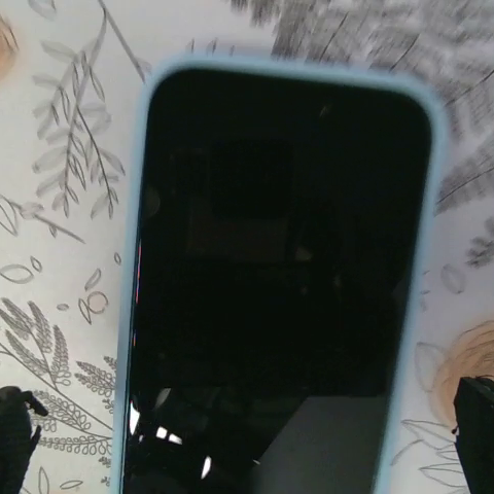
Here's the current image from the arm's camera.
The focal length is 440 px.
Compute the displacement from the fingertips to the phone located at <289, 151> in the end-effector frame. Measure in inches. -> Right: 0 inches, up: 2 inches, forward: 2 inches
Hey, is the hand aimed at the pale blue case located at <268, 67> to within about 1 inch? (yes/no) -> No
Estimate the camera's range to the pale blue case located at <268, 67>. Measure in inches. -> 5 inches
